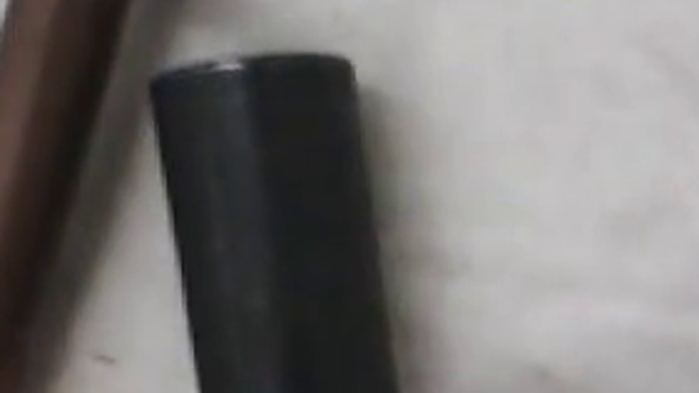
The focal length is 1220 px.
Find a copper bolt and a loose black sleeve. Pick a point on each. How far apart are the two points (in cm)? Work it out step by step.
Copper bolt: pixel (18, 220), depth ≈ 10.7 cm
Loose black sleeve: pixel (279, 262), depth ≈ 10.0 cm
Difference in the image plane ≈ 2.4 cm
Depth difference = 10.7 - 10.0 = 0.7 cm
Straight-line distance = √(difference in the image plane² + depth difference²) = √(2.4² + 0.7²) = 2.5 cm
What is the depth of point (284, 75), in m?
0.099
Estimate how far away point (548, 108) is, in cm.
11.1
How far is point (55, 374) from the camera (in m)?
0.117
